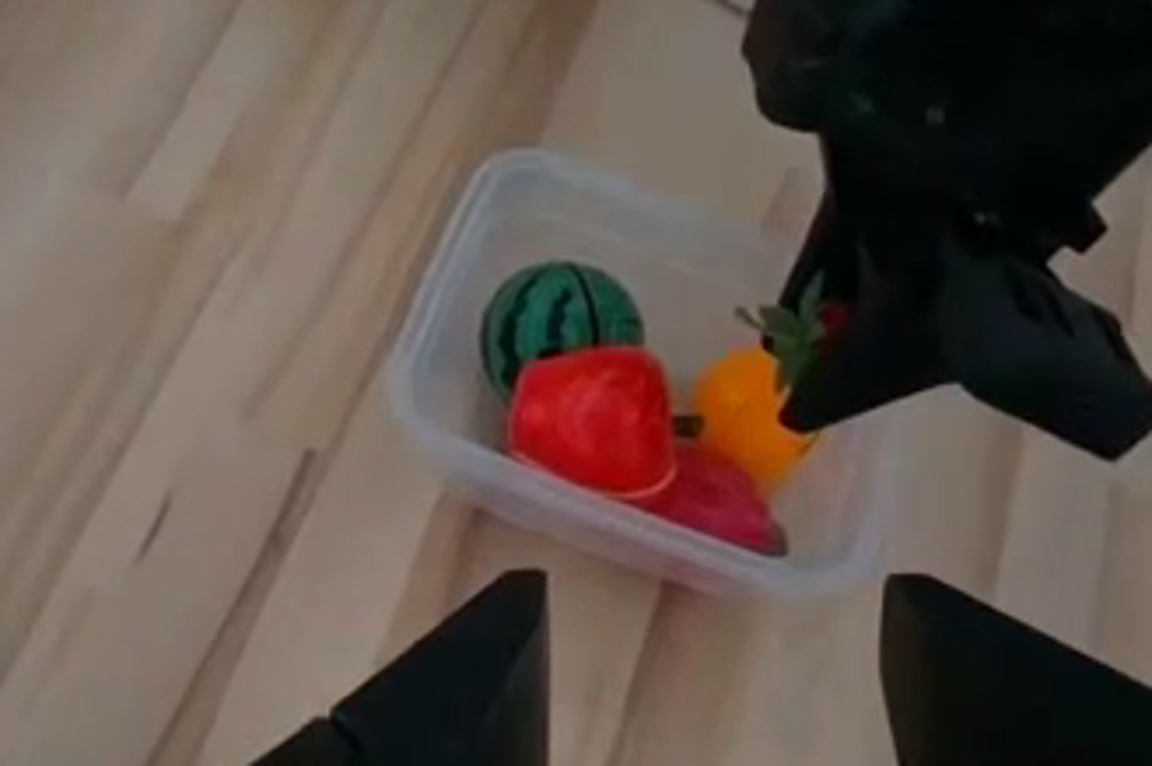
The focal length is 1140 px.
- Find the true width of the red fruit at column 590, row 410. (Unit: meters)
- Approximately 0.054 m.
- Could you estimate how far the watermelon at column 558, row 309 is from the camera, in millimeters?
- 410 mm or so.
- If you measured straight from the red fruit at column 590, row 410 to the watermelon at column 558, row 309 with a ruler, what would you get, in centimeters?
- It's about 5.4 cm.
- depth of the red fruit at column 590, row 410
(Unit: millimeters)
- Approximately 374 mm.
